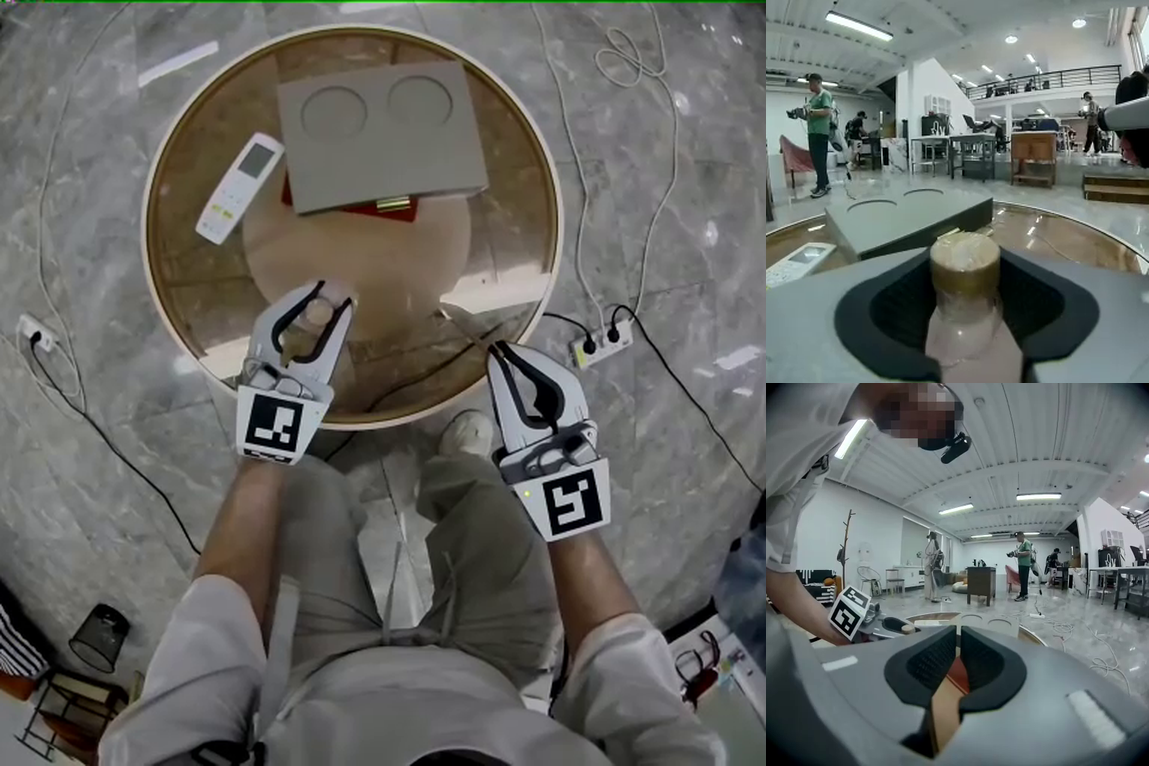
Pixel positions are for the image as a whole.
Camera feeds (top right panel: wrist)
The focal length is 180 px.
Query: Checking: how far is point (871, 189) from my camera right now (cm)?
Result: 242.8 centimeters
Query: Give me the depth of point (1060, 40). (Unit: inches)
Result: 198.7 inches
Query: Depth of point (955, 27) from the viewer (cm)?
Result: 240.7 centimeters
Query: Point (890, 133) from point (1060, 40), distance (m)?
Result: 7.457 meters
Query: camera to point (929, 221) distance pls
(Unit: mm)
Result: 255 millimeters
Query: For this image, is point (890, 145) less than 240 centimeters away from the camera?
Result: no
